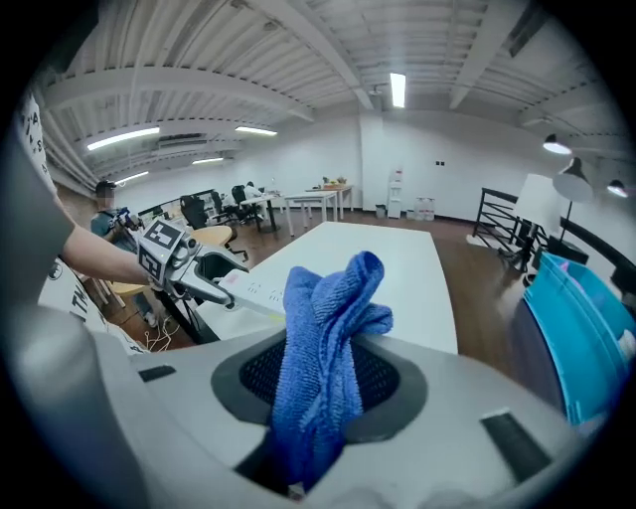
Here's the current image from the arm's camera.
> What's the distance between the strip at (252, 290) and the cloth at (325, 343)?
18 centimetres
> Report the depth value at the cloth at (325, 343).
9 centimetres
> Identify whichever of the spot at pixel (388, 254) and the strip at (252, 290) lies farther from the camera.
the spot at pixel (388, 254)
> Please report the distance between the lens and the spot at pixel (443, 171).
252 centimetres
> Can you tell if the spot at pixel (238, 241) is more than 670 centimetres away from the camera?
no
> Tell me which of the spot at pixel (228, 191) and the spot at pixel (349, 203) sits nearer to the lens.
the spot at pixel (349, 203)
> depth check: the spot at pixel (212, 277) vs the spot at pixel (265, 172), which is farther
the spot at pixel (265, 172)
> I need the actual distance from the spot at pixel (443, 171) to the spot at pixel (228, 191), not the on-screen one.
726 centimetres
